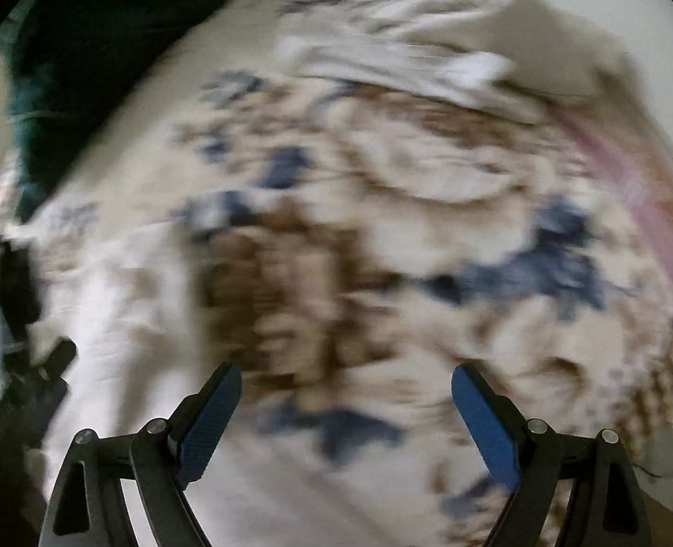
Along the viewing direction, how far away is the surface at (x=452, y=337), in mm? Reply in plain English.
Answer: The surface at (x=452, y=337) sits 174mm from the camera.
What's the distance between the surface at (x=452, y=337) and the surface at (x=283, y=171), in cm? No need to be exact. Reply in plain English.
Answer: Straight-line distance, the surface at (x=452, y=337) to the surface at (x=283, y=171): 18cm.
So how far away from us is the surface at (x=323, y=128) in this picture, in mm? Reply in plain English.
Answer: The surface at (x=323, y=128) lies at roughly 226mm from the camera.
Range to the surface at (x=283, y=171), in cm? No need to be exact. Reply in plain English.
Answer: Looking through the camera, the surface at (x=283, y=171) is about 23cm away.
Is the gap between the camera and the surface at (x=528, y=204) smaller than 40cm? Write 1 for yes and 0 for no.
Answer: 1
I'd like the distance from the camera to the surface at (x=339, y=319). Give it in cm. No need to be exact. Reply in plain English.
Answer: The surface at (x=339, y=319) has a depth from the camera of 19cm.
